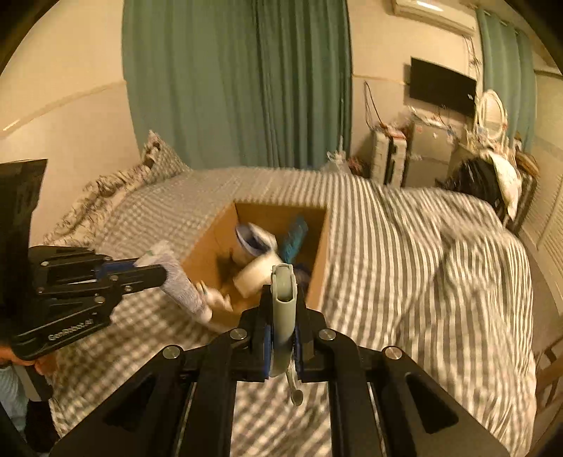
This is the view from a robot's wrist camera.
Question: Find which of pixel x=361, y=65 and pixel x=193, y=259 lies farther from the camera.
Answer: Of the pair pixel x=361, y=65 and pixel x=193, y=259, the one farther out is pixel x=361, y=65.

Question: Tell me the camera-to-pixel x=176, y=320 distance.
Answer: Pixel x=176, y=320 is at a depth of 0.33 m.

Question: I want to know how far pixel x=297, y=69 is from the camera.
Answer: The range from the camera to pixel x=297, y=69 is 1.73 m.

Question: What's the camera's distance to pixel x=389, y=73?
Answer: Pixel x=389, y=73 sits 1.44 m from the camera.

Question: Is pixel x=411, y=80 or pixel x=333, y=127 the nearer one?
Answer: Between pixel x=411, y=80 and pixel x=333, y=127, the one closer to the camera is pixel x=411, y=80.

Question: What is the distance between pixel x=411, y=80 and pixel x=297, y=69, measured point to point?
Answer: Going straight from pixel x=411, y=80 to pixel x=297, y=69 covers 1.14 m.

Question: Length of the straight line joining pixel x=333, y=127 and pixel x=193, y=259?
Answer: The real-world distance between pixel x=333, y=127 and pixel x=193, y=259 is approximately 2.17 m.

